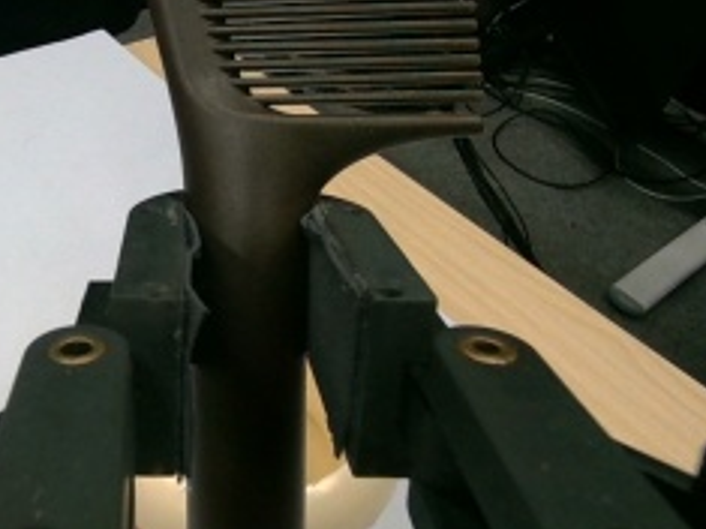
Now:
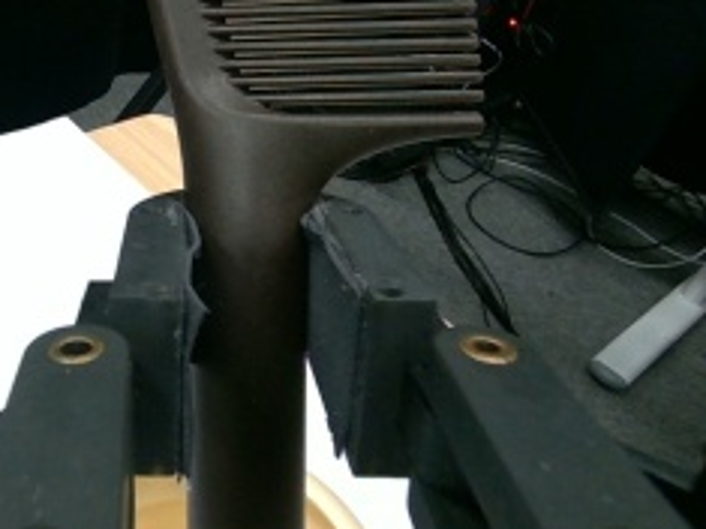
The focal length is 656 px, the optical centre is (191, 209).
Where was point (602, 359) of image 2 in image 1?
[621, 286]
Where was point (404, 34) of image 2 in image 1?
moved
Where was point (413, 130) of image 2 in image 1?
on the gripper
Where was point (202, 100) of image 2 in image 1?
moved
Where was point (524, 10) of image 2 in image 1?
out of view
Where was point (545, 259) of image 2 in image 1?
[570, 192]
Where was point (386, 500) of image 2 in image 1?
hidden
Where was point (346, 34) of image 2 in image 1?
moved
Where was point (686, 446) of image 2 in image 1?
[700, 368]
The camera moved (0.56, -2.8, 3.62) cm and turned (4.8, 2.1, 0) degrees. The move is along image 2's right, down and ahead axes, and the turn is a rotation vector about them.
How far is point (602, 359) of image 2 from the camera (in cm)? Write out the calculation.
Same point in image 1: (621, 286)
Lens distortion: small
Corrected for the turn = (621, 286) rotated by (-4.8, -2.1, 0) degrees = (593, 340)
Disparity in y = 340 − 359 = -19 px
Pixels from centre = 340 − 209 = 131 px
Depth = (focal length × move down − pixels from centre × move ahead) / disparity = (656 × (-2.8) − 131 × 3.62) / (-19) = (-1836.8 − 474.22) / (-19) = -2311.02 / (-19) = 121.6 cm
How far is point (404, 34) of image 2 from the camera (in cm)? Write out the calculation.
Same point in image 1: it moved, so can't triangulate
Depth ≈ 9.9 cm
